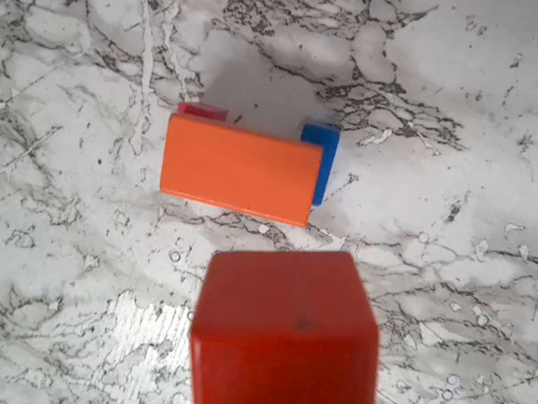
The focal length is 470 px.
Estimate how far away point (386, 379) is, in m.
0.23
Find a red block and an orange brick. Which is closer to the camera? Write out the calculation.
Red block: at (286, 323), depth: about 7.4 cm
Orange brick: at (248, 172), depth: about 17.7 cm
Compare the depths: 7.4 < 17.7
Answer: red block
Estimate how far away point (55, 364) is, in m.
0.26
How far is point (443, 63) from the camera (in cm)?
20.4
